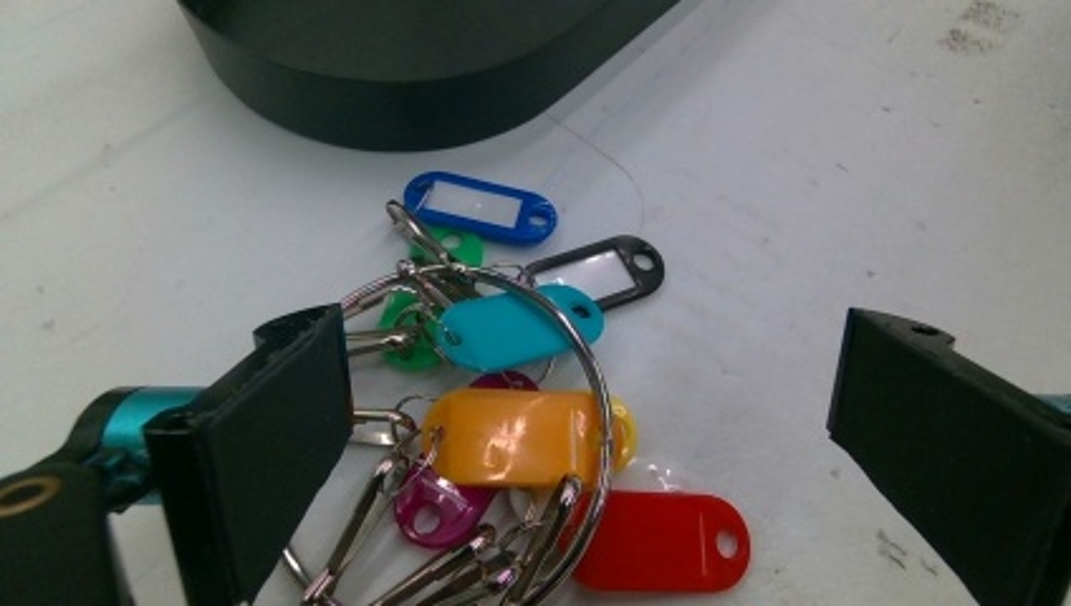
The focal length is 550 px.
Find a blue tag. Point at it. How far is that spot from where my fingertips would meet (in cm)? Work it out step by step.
Where the fingertips would meet: at (582, 339), depth ≈ 11.4 cm
Blue tag: at (488, 208), depth ≈ 17.4 cm
Forward = object depth − fingertip depth = 17.4 − 11.4 = 6.0 cm
Right of the fingertips ≈ -2.4 cm
Down from the fingertips ≈ -3.7 cm
Distance = √(forward² + right² + down²) = √(6.0² + (-2.4)² + (-3.7)²) = 7.4 cm
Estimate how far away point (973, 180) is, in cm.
20.2
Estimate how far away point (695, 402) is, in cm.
15.3
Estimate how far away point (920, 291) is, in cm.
17.6
